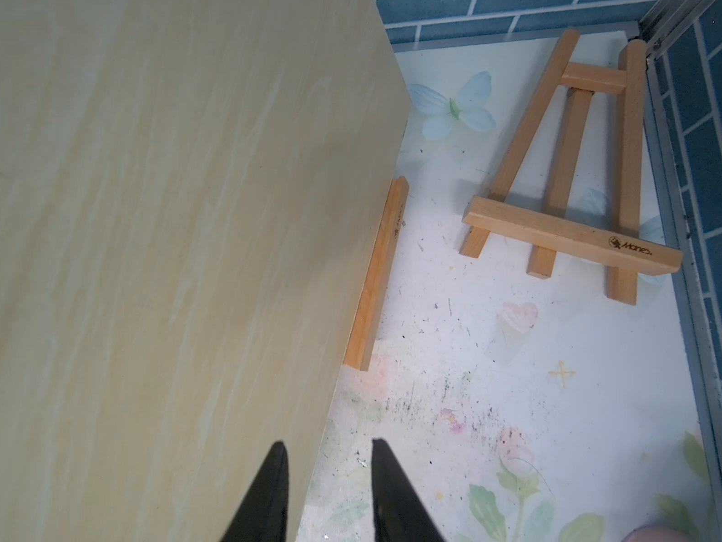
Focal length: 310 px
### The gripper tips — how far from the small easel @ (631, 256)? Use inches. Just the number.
14.5

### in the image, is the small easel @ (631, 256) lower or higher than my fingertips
higher

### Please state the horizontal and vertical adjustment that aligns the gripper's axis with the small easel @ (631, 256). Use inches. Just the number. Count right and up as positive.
(11.7, -1.0)

